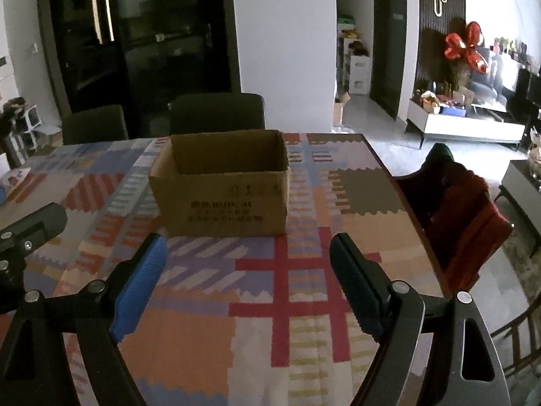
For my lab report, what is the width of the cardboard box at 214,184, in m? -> 0.226 m
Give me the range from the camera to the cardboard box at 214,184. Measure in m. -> 0.387 m
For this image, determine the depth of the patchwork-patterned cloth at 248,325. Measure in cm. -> 31.3 cm
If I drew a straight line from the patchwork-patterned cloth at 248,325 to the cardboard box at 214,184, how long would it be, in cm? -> 22.3 cm
